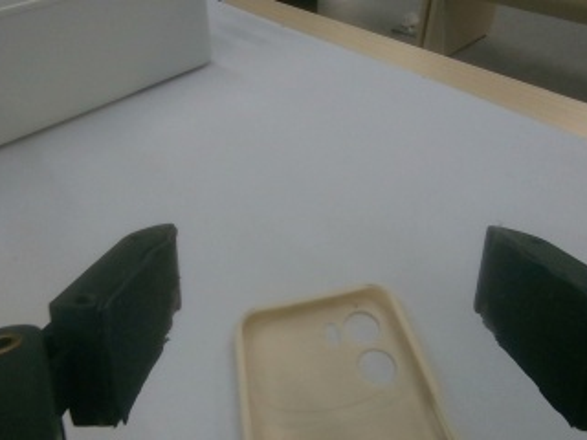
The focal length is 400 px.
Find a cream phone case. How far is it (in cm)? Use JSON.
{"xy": [334, 376], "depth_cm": 18.1}
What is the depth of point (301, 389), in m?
0.18
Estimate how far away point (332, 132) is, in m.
0.32
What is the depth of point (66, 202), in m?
0.27
